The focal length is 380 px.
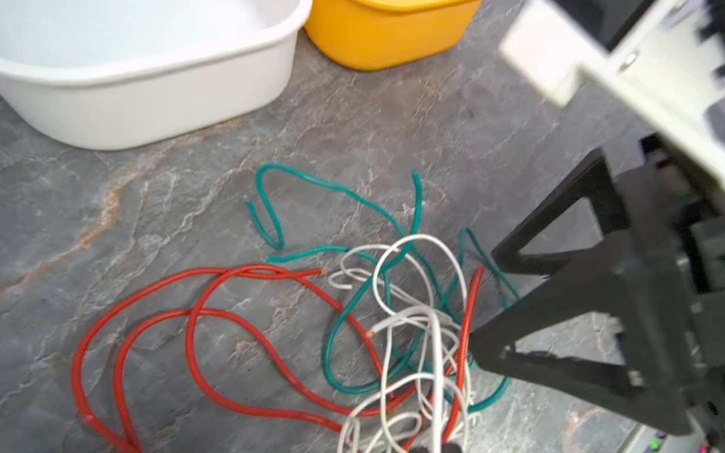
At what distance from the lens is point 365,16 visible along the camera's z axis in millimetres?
252

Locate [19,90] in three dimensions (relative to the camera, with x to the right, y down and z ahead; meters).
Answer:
(-0.136, -0.051, 0.185)

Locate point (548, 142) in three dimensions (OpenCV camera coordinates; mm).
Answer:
(163, -68, 320)

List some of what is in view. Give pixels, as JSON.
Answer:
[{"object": "cables", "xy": [438, 377]}]

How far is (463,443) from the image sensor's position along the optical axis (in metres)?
0.19

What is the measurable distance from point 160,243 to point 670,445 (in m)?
0.34

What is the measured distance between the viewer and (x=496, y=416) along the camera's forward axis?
8.32 inches

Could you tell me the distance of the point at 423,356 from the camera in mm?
215

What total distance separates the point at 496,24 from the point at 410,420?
347 mm

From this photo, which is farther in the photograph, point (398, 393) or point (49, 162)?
point (49, 162)

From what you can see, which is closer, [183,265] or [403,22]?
[183,265]

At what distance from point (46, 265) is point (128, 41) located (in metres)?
0.14

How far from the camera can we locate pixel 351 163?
0.877 ft

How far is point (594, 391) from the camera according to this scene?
12.6cm

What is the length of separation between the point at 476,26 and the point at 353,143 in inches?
7.54

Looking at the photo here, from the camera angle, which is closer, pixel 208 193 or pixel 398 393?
pixel 398 393

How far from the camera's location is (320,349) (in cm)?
21.2

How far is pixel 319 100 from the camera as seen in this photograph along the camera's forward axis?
0.935 ft
